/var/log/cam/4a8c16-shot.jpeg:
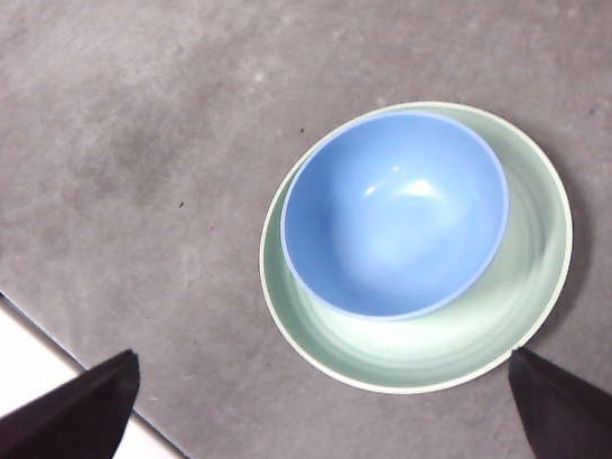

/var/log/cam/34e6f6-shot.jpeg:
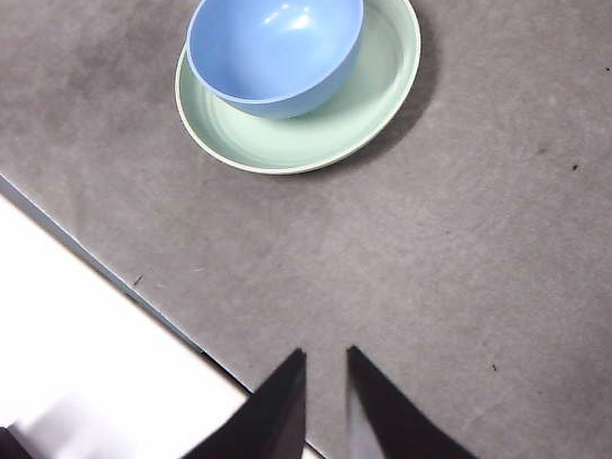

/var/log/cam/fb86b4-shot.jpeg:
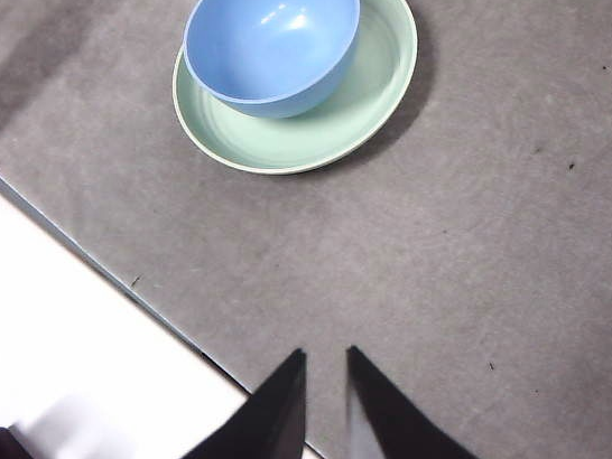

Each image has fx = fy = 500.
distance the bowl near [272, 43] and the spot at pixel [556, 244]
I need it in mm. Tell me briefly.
Just about 272 mm.

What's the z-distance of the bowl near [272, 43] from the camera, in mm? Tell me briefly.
428 mm or so.

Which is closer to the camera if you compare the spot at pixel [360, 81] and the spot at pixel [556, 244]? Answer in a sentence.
It's the spot at pixel [556, 244].

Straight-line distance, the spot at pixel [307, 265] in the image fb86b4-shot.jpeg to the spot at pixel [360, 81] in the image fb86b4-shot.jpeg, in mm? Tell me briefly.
Approximately 154 mm.

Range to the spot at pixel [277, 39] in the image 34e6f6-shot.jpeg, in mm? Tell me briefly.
Roughly 428 mm.

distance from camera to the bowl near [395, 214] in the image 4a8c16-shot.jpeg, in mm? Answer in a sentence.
The camera is 352 mm from the bowl near [395, 214] in the image 4a8c16-shot.jpeg.

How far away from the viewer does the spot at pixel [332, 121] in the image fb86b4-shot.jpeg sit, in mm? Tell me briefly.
392 mm or so.

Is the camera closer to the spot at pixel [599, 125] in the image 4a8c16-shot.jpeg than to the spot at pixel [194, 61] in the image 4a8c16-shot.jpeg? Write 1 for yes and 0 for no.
1

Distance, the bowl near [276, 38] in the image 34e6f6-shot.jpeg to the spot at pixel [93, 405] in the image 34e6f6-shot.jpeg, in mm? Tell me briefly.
Best guess: 319 mm.

